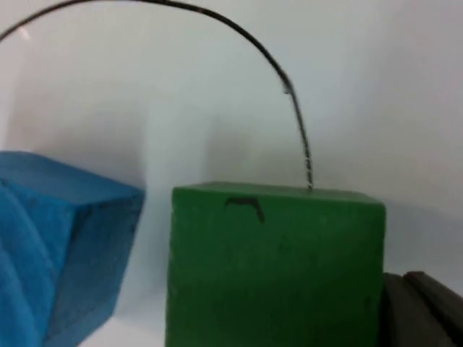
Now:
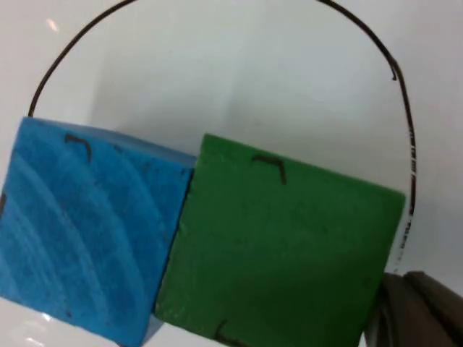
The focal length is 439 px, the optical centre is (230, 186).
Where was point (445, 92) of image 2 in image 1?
[339, 104]
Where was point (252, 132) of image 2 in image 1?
[158, 149]
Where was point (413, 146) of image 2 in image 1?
[310, 157]
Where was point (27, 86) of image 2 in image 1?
out of view
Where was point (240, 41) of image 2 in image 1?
[143, 59]
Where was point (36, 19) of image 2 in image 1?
out of view
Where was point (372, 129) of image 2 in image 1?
[272, 142]
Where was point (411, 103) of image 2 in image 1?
[307, 115]
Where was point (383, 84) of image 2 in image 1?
[280, 98]
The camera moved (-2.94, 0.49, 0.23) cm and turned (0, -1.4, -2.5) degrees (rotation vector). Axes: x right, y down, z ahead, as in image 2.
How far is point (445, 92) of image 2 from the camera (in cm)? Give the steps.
Same point in image 1: (339, 104)
Lens distortion: small
Without the rotation = (339, 104) rotated by (0, 1.4, 2.5) degrees = (354, 109)
Disparity in x = 354 - 445 = -91 px
Pixels from centre = 354 - 230 = 124 px
Depth = (focal length * move right - pixels from centre * move ahead) / disparity = (439 * (-2.94) - 124 * 0.23) / (-91) = (-1290.66 - 28.52) / (-91) = -1319.18 / (-91) = 14.5 cm
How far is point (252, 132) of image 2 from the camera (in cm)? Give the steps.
Same point in image 1: (158, 149)
Lens distortion: small
Without the rotation = (158, 149) rotated by (0, 1.4, 2.5) degrees = (171, 146)
Disparity in x = 171 - 252 = -81 px
Pixels from centre = 171 - 230 = -59 px
Depth = (focal length * move right - pixels from centre * move ahead) / disparity = (439 * (-2.94) - (-59) * 0.23) / (-81) = (-1290.66 - (-13.57)) / (-81) = -1277.09 / (-81) = 15.8 cm
